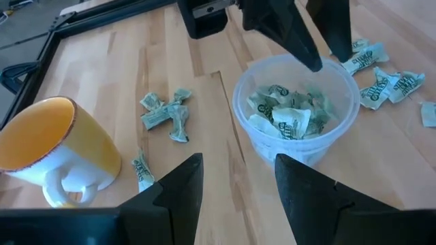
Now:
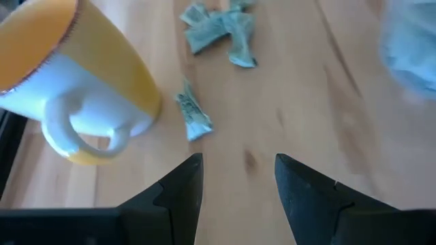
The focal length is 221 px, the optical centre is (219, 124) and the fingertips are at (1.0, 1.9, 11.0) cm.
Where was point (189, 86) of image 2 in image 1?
[143, 154]
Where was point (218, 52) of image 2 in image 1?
[164, 129]
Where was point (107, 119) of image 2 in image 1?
[83, 180]
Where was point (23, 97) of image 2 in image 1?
[33, 171]
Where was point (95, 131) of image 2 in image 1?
[74, 189]
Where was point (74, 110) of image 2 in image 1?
[63, 177]
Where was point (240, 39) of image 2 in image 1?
[178, 123]
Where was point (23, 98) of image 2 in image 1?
[33, 171]
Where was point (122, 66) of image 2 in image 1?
[97, 146]
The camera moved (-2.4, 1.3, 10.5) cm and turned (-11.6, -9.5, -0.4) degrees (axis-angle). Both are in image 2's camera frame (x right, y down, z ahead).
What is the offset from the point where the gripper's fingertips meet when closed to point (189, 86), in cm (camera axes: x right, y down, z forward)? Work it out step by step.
Same point in image 1: (143, 154)
Lens distortion: small
Corrected for the turn = (143, 154) rotated by (11.6, 9.5, 0.4) degrees = (183, 108)
Disparity in y = 108 - 86 = 22 px
Pixels from centre = 108 - 124 = -16 px
Depth = (focal length · move down - pixels from centre · move ahead) / disparity = (221 · 1.3 - (-16) · 10.5) / 22 = (287.3 - (-168)) / 22 = 455.3 / 22 = 20.7 cm
Right of the camera = (x - centre x) · depth / focal length = (189 - 219) · 20.7 / 221 = -2.8 cm
Down from the camera = (y - centre y) · depth / focal length = (86 - 124) · 20.7 / 221 = -3.6 cm
Offset = (right, down, depth) - fingertips = (-2.8, -3.6, 20.7) - (1.0, 1.9, 11.0) = (-3.8, -5.5, 9.7) cm
If I closed now, would that point be between the fingertips? no
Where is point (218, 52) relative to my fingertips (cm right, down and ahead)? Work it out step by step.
Same point in image 1: (164, 129)
Lens distortion: small
Corrected for the turn = (164, 129) rotated by (11.6, 9.5, 0.4) degrees = (201, 84)
Disparity in y = 84 - 52 = 32 px
Pixels from centre = 84 - 124 = -40 px
Depth = (focal length · move down - pixels from centre · move ahead) / disparity = (221 · 1.3 - (-40) · 10.5) / 32 = (287.3 - (-420)) / 32 = 707.3 / 32 = 22.1 cm
Right of the camera = (x - centre x) · depth / focal length = (218 - 219) · 22.1 / 221 = -0.1 cm
Down from the camera = (y - centre y) · depth / focal length = (52 - 124) · 22.1 / 221 = -7.2 cm
Offset = (right, down, depth) - fingertips = (-0.1, -7.2, 22.1) - (1.0, 1.9, 11.0) = (-1.1, -9.1, 11.1) cm
If I closed now, would that point be between the fingertips? no
